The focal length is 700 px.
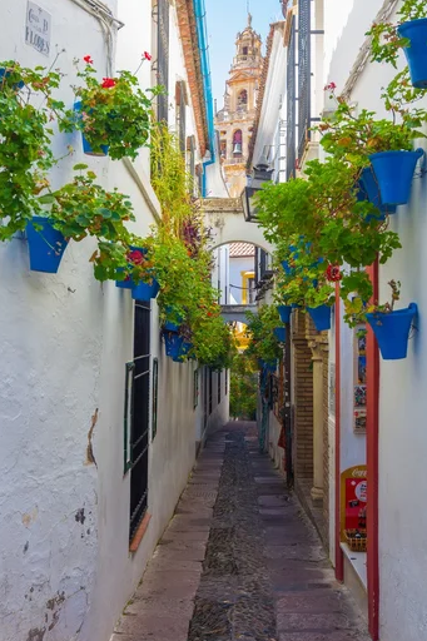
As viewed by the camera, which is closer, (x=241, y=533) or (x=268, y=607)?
(x=268, y=607)

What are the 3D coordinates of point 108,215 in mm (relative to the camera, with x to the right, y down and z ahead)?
(-519, -516, 3464)

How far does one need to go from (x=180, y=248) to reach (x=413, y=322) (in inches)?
123

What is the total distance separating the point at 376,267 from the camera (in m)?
4.71

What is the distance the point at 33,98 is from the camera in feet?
12.2

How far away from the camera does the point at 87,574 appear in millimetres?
4204

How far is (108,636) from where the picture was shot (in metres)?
4.81

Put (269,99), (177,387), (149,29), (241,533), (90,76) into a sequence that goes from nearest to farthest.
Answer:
(90,76)
(149,29)
(241,533)
(177,387)
(269,99)

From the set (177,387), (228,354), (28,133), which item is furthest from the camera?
(228,354)

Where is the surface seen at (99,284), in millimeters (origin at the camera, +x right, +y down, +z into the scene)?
(-728, -228, 4488)

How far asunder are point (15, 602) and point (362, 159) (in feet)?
9.22

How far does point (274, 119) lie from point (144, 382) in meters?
11.3

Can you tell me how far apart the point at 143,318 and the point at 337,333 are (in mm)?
1876

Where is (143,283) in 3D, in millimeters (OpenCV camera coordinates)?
(-528, -279, 5286)

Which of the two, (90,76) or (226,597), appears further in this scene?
(226,597)

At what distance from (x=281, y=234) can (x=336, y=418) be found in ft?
9.35

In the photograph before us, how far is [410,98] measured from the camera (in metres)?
3.36

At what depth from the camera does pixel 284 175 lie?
45.4 ft

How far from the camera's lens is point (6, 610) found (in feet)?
11.0

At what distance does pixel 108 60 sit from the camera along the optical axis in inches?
179

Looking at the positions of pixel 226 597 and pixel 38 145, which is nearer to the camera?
pixel 38 145

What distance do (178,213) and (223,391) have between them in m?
23.2

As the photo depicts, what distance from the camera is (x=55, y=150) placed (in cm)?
392
